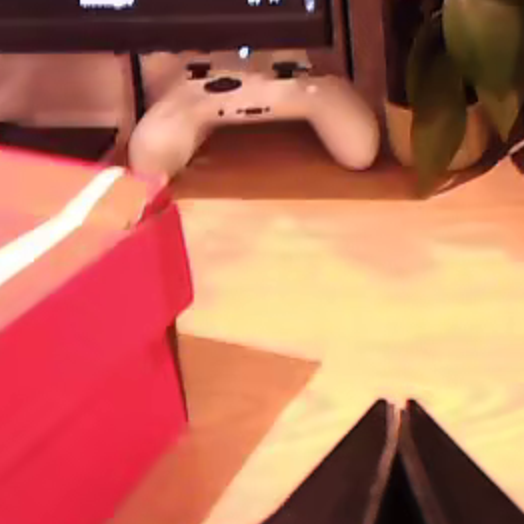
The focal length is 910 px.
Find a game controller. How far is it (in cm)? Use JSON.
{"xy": [213, 99], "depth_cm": 58.7}
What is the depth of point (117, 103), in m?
0.66
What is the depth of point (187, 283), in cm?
33.7
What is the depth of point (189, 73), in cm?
61.2
